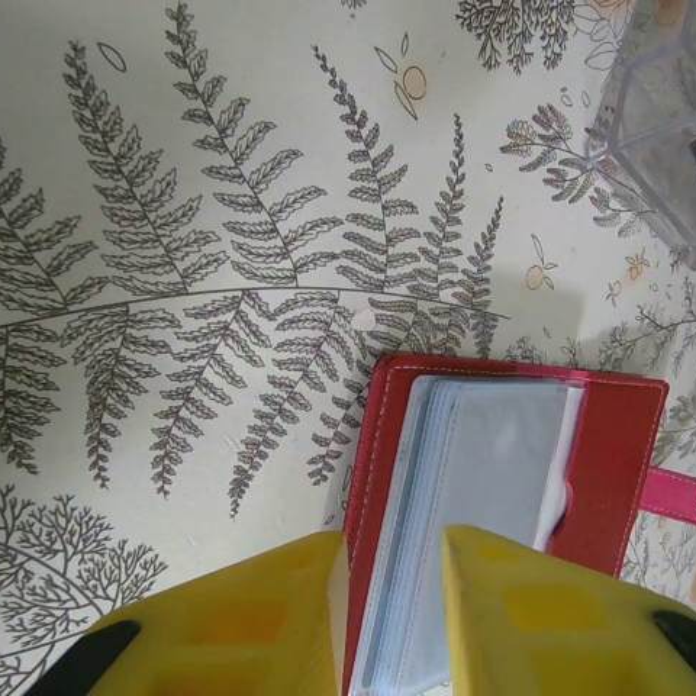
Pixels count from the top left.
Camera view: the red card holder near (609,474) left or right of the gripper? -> right
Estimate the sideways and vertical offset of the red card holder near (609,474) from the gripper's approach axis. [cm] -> 8.8 cm to the right / 7.2 cm down
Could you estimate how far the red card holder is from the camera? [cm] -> 22.5 cm
